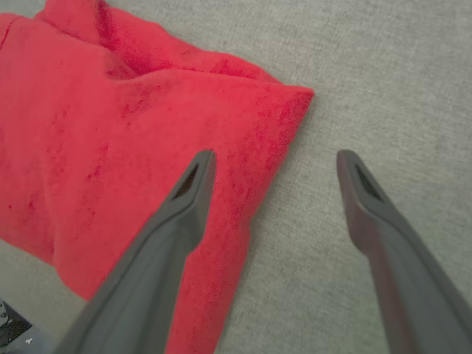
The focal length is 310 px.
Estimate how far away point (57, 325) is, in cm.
19.6
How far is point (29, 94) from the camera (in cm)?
17.5
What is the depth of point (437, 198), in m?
0.155
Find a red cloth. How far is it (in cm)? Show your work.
Position in the image: (79, 139)
Opposite edges: (55, 269), (172, 36)
Size in the image = √((172 − 55)² + (269 − 36)²) = 261 px
True size ≈ 14.8 cm
Depth = focal length × true size ÷ size in the image = 310 × 14.8 ÷ 261 = 17.6 cm
